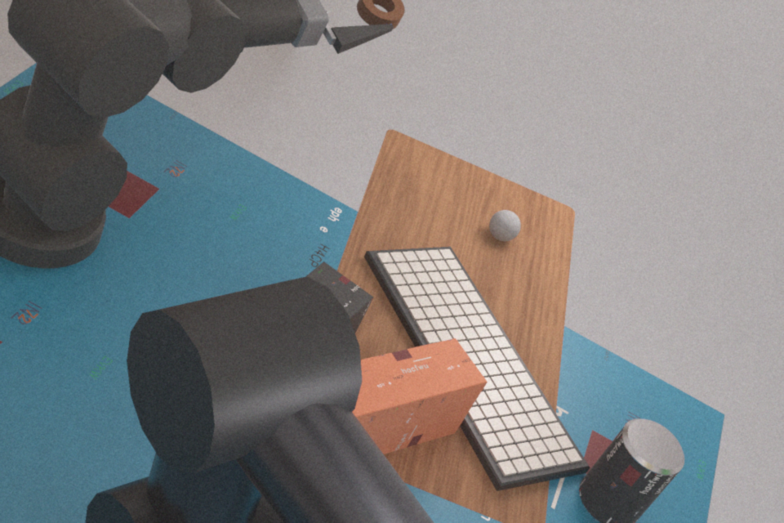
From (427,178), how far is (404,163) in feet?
0.131

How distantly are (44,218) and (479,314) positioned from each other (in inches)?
21.25

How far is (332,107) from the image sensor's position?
287.8cm

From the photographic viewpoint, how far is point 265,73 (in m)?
2.874

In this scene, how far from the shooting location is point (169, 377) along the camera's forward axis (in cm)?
75.3

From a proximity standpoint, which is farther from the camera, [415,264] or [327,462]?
[415,264]

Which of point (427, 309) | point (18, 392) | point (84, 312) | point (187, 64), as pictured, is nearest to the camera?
point (18, 392)

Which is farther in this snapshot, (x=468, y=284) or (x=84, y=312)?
(x=468, y=284)

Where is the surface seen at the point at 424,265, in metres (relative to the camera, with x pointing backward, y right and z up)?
(-1.467, 0.041, -0.006)

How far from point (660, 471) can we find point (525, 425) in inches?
6.77

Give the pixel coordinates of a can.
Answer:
[631,472]

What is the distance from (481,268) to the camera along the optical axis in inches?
60.47

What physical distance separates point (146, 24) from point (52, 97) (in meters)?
0.124

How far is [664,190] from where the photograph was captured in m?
3.184

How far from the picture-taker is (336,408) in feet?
2.587

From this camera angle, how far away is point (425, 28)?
335.1 cm

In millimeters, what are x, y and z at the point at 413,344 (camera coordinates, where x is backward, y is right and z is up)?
(-1377, 26, -98)

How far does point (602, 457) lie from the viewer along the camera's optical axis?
1271 millimetres
